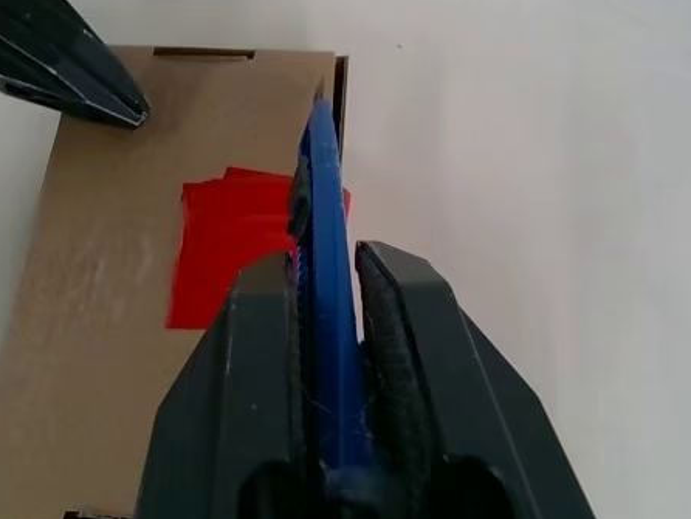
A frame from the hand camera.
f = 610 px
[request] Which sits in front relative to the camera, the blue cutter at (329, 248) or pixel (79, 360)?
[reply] the blue cutter at (329, 248)
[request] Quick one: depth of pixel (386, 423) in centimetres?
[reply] about 6.9 centimetres
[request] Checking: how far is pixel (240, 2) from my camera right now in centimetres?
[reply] about 28.5 centimetres
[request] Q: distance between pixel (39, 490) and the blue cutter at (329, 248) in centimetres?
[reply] about 10.6 centimetres
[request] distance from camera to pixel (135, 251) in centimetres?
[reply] about 16.8 centimetres
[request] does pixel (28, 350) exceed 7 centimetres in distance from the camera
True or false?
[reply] true
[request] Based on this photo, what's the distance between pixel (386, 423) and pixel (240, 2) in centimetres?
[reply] about 26.5 centimetres
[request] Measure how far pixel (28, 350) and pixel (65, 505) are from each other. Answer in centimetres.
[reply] about 4.0 centimetres
